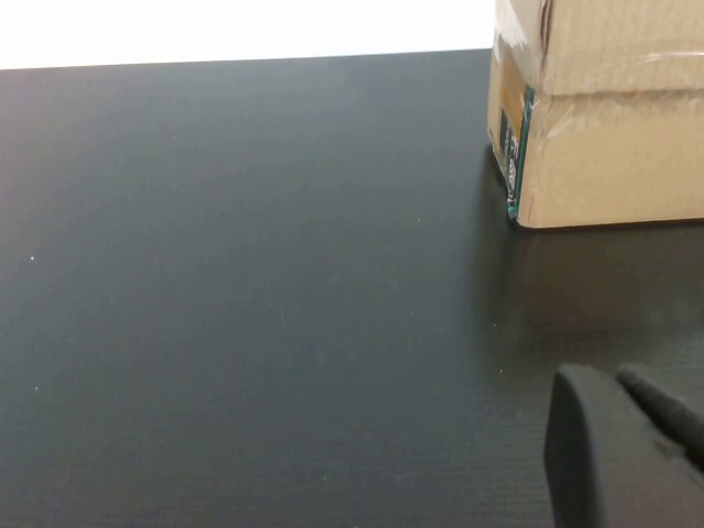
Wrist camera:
[request] Quick one: depth of the spot at (526, 178)?
[reply] 32.5 cm
[request] Quick one: depth of the spot at (341, 463)?
[reply] 25.0 cm
[request] Quick one: depth of the spot at (99, 353)?
[reply] 30.0 cm
[request] Quick one: depth of the spot at (421, 400)?
[reply] 26.9 cm
[request] Quick one: depth of the spot at (430, 328)?
[reply] 30.0 cm
